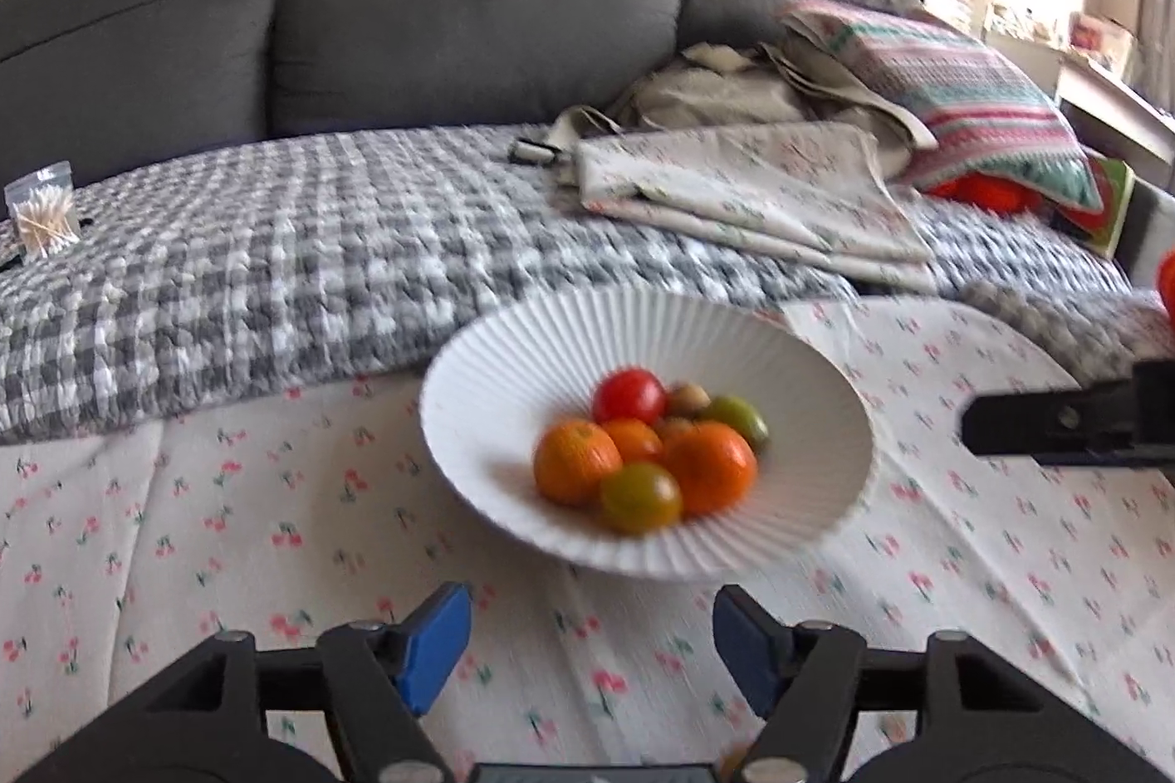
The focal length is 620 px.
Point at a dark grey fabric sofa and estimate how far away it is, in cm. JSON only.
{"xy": [452, 1], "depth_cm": 64.8}
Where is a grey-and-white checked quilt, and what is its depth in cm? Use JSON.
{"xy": [285, 257], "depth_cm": 34.6}
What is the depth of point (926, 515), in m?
0.292
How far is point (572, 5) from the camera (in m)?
0.685
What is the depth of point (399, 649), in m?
0.099
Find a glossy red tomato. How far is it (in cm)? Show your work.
Location: (629, 397)
Opposite edges: (594, 395), (665, 396)
Apparent size = sqrt((665 - 594)^2 + (396 - 395)^2) = 71 px
Real size ≈ 3.5 cm
Depth = focal length * real size / apparent size = 620 * 3.5 / 71 = 30.6 cm
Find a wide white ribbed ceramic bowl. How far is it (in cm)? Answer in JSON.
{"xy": [501, 365], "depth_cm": 32.0}
